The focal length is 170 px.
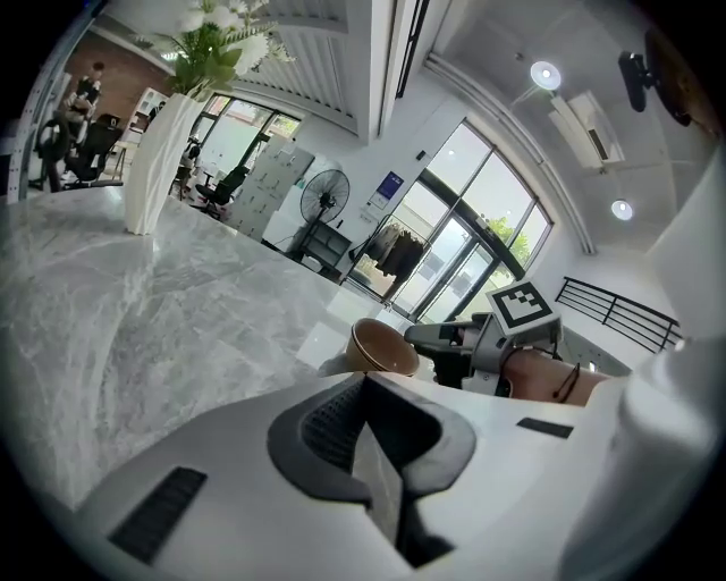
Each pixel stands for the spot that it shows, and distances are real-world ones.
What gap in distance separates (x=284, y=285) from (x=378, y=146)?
11.316 ft

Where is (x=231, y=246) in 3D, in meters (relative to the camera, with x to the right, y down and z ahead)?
(-0.282, -0.095, 0.313)

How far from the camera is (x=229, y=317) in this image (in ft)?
0.60

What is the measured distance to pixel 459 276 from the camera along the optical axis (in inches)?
140.87

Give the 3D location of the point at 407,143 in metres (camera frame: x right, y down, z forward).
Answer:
(0.829, -2.718, 2.545)

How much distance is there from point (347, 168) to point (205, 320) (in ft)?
11.00

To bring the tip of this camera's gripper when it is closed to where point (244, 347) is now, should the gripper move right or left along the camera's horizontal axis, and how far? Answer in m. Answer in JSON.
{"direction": "left", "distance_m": 0.141}

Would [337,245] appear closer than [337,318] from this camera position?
No

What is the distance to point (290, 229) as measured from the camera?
8.155ft

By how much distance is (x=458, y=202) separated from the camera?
9.969ft

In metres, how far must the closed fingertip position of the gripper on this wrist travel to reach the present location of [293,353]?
0.14

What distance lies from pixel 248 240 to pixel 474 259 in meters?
4.21

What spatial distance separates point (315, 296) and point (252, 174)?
10.839ft

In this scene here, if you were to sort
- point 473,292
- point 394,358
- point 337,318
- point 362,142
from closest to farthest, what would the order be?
point 394,358 < point 337,318 < point 362,142 < point 473,292

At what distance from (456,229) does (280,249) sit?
11.254ft

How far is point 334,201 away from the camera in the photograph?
6.953ft

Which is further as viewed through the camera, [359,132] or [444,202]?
[444,202]

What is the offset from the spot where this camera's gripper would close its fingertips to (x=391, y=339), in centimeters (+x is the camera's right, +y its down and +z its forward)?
(4.3, 3.2, 18.0)

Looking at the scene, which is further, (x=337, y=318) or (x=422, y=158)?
(x=422, y=158)

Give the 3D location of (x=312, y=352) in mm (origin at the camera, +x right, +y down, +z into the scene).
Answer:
(-71, 88, 231)

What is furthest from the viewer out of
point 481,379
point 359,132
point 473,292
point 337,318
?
point 473,292

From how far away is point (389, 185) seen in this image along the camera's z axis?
2.79 m

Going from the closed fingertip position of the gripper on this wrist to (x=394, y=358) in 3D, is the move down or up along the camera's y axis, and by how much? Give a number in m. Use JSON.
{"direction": "down", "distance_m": 0.061}

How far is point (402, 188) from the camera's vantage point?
9.219 feet

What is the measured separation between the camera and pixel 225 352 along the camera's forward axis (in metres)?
0.14

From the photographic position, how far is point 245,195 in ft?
7.90

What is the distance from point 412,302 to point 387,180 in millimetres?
2529
